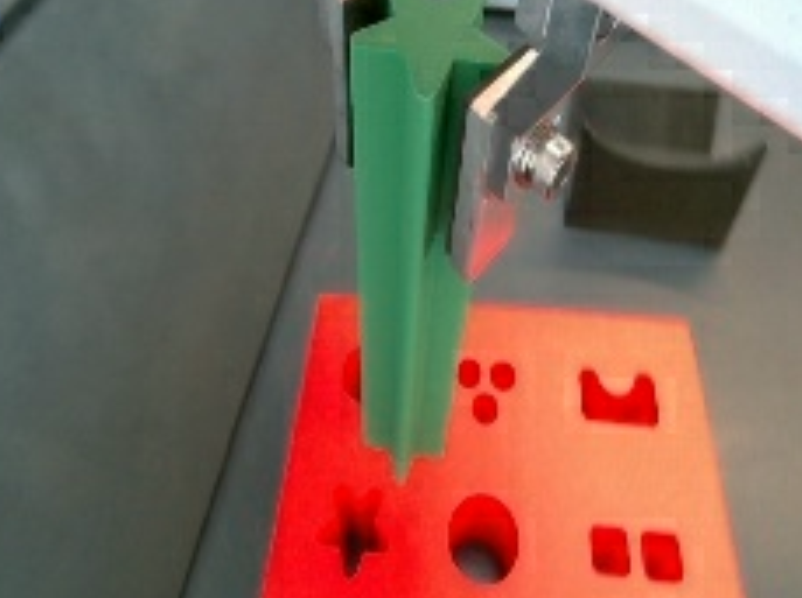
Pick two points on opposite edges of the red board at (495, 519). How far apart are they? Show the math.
Real size ≈ 22.8 cm
Edge pixels: (278, 519), (726, 519)
Size in the image = 726 − 278 = 448 px
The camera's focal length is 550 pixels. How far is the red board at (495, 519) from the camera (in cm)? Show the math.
Depth = focal length × real size ÷ size in the image = 550 × 22.8 ÷ 448 = 28.0 cm
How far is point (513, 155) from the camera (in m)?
0.11
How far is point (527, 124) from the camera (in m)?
0.10
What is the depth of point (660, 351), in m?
0.32
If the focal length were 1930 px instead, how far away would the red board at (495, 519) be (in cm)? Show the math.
Depth = focal length × real size ÷ size in the image = 1930 × 22.8 ÷ 448 = 98.2 cm
